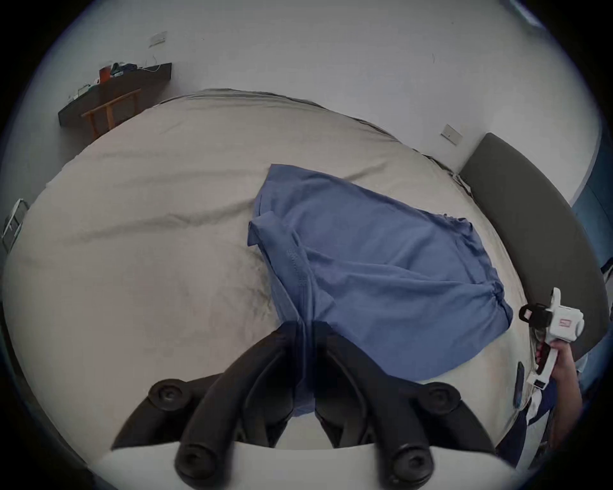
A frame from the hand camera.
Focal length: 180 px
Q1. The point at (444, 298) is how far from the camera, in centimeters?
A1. 20.8 cm

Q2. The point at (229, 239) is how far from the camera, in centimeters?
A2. 21.1 cm

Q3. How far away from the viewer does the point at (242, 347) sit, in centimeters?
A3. 14.7 cm

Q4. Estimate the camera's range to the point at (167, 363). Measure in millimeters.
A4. 111 mm

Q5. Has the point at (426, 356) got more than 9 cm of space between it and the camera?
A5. Yes

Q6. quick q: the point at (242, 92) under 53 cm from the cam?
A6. No

